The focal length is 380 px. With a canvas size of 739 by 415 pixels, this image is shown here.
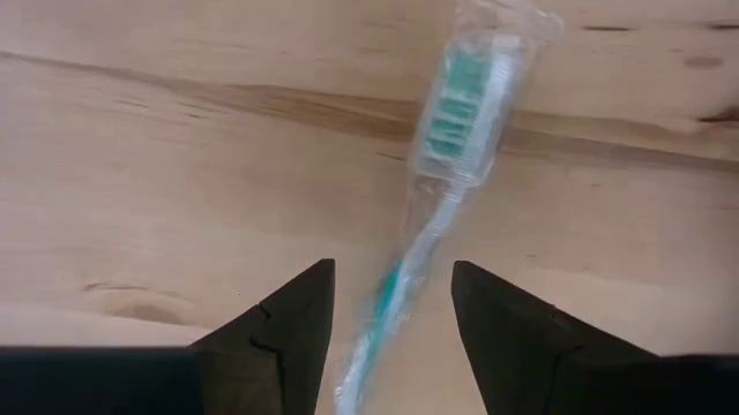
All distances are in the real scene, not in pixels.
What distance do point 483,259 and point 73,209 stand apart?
0.144 meters

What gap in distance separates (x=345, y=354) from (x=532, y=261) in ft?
0.264

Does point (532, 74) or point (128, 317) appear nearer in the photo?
point (532, 74)

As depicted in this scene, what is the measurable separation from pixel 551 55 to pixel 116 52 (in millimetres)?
124

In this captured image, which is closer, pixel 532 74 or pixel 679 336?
pixel 532 74

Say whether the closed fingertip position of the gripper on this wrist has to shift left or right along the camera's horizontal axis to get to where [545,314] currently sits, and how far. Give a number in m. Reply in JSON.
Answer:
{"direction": "right", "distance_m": 0.024}

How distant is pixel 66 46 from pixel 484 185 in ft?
0.431

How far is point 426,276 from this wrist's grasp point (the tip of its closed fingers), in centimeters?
2.8

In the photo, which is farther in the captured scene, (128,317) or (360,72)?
(128,317)

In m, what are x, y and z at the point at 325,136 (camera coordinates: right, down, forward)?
(-0.013, -0.022, 0.115)

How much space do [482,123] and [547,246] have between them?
0.050 metres

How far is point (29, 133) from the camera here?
0.389ft

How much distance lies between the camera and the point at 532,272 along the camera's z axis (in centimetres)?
13.2

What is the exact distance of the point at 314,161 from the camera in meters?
0.119

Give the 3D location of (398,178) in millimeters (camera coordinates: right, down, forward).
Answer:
(10, -10, 120)

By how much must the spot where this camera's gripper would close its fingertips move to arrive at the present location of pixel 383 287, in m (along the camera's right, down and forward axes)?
(-0.004, 0.010, 0.028)

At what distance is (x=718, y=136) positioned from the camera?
11.1 cm

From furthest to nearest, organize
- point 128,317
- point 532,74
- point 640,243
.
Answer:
point 128,317, point 640,243, point 532,74

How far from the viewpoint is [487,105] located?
0.355 feet

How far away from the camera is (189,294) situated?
0.142 m

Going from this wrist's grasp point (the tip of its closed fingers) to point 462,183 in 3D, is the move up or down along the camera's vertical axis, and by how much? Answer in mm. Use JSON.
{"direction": "up", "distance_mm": 27}

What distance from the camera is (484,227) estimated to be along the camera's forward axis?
4.95 inches

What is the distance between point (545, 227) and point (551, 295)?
2.9cm

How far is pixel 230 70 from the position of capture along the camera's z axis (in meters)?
0.109

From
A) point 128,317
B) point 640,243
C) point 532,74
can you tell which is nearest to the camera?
point 532,74

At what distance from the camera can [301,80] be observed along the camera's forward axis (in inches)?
4.29

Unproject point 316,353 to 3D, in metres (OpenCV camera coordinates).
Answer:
(-0.011, 0.032, 0.082)
